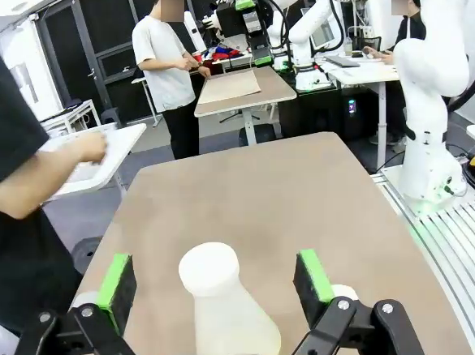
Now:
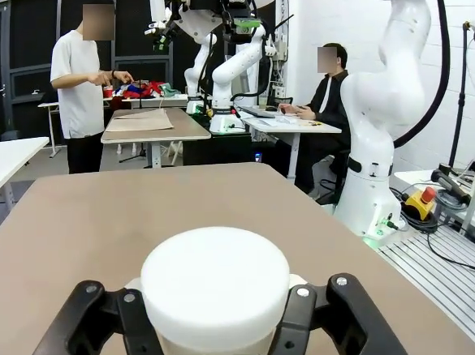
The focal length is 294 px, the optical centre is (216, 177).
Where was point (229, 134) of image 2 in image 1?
[315, 91]
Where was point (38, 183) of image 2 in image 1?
[141, 174]
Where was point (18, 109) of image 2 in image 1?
[112, 87]
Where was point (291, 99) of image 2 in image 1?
[379, 38]
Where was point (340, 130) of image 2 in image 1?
hidden
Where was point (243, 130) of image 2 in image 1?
[328, 84]
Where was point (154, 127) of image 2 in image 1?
[243, 93]
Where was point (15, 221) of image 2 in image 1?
[125, 212]
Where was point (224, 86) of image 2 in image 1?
[302, 44]
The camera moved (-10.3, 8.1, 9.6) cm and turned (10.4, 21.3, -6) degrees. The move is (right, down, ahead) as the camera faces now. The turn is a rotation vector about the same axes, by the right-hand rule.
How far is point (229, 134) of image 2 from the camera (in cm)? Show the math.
In image 1: (315, 91)
Lens distortion: too large to triangulate
Estimated depth ≈ 168.3 cm
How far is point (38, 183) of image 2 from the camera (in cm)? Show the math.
In image 1: (141, 174)
Lens distortion: too large to triangulate
Estimated depth ≈ 60.8 cm
